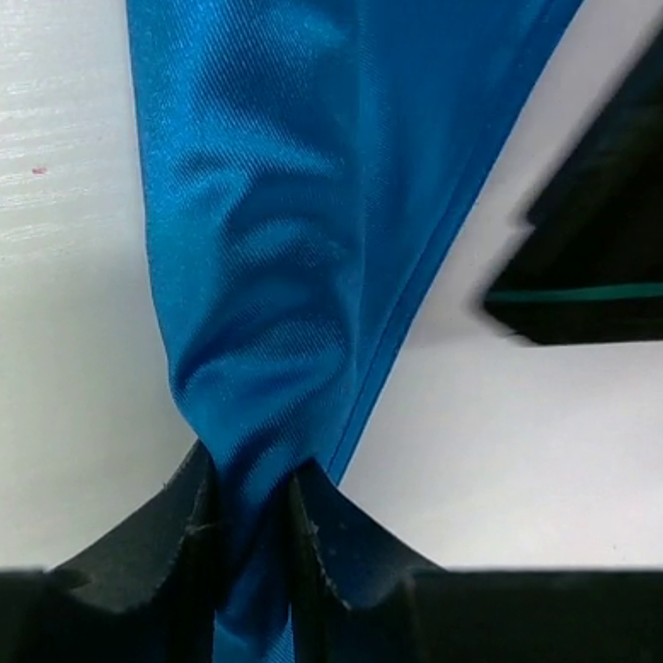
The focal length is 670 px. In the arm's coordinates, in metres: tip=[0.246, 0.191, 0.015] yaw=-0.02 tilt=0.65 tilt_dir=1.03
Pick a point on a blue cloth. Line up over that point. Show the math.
Blue cloth: pixel (334, 84)
Spot straight below the gripper: (234, 425)
Gap right in the picture ≈ 0.013 m
Gap up in the picture ≈ 0.074 m
Picture right, in the arm's axes = (cos(yaw), sin(yaw)) = (cos(-0.02), sin(-0.02)) = (1.000, -0.020)
Picture up, in the arm's axes = (-sin(yaw), cos(yaw)) = (0.020, 1.000)
Move = gap right × picture right + gap up × picture up = 0.013 × (1.000, -0.020) + 0.074 × (0.020, 1.000) = (0.014, 0.074) m
Goal = tip + move = (0.246, 0.191) + (0.014, 0.074) = (0.260, 0.265) m
Distance to move = √(0.014² + 0.074²) = 0.075 m
Lined up before moving (within 0.02 m)? 0.075 ≥ 0.02, so no
